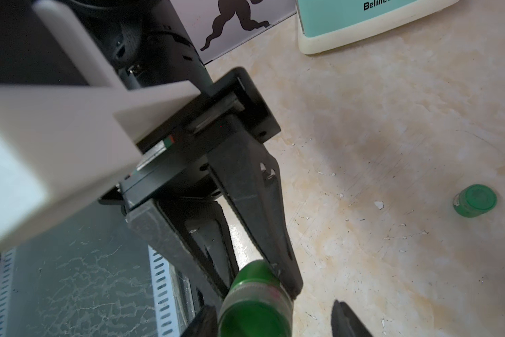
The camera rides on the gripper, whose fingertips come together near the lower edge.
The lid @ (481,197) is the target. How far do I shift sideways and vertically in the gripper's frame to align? 253 millimeters right, 48 millimeters down
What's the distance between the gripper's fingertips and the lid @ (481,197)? ~317 millimeters
